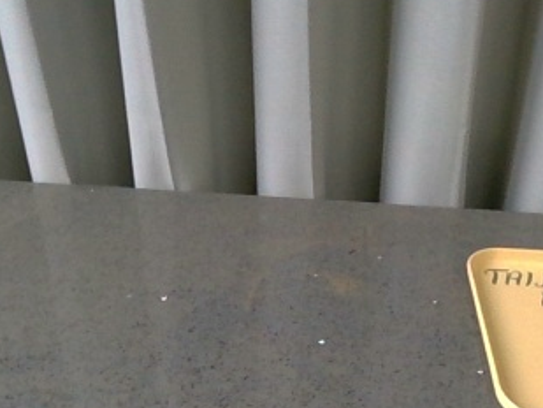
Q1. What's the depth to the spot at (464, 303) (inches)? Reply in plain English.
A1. Seen from the camera, the spot at (464, 303) lies at a depth of 22.0 inches.

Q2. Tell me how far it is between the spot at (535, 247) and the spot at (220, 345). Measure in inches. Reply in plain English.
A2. Taking depth into account, the spot at (535, 247) and the spot at (220, 345) are 12.6 inches apart.

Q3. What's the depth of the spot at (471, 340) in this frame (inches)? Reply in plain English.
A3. Looking through the camera, the spot at (471, 340) is about 20.2 inches away.

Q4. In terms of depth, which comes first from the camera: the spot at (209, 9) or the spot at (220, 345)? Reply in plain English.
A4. Of the spot at (209, 9) and the spot at (220, 345), the camera is closer to the spot at (220, 345).

